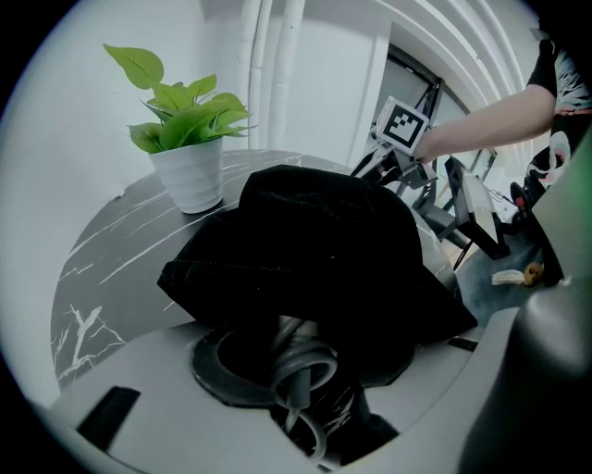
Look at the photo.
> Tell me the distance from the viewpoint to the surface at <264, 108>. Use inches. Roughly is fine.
Roughly 21 inches from the viewpoint.
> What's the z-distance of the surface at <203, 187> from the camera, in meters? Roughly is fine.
About 0.16 meters from the camera.
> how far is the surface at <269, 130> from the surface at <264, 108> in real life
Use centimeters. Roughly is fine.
Best guess: 12 centimeters.
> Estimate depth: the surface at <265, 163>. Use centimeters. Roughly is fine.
Its depth is about 37 centimeters.
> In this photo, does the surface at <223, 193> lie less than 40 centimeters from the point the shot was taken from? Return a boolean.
True
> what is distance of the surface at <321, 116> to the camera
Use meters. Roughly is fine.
The surface at <321, 116> sits about 0.72 meters away.
